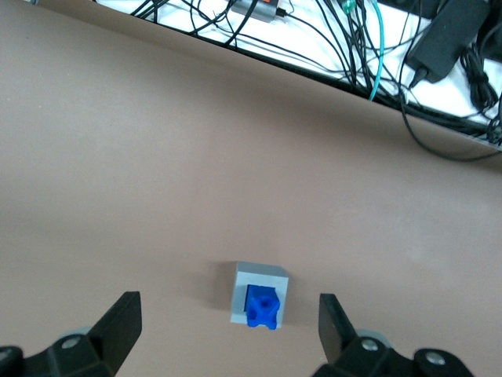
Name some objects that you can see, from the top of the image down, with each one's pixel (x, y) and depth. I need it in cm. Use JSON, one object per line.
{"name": "black power adapter", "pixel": [457, 23], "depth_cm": 61.3}
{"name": "light gray block", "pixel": [247, 273], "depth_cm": 52.4}
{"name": "blue plastic block", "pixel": [262, 303], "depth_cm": 46.9}

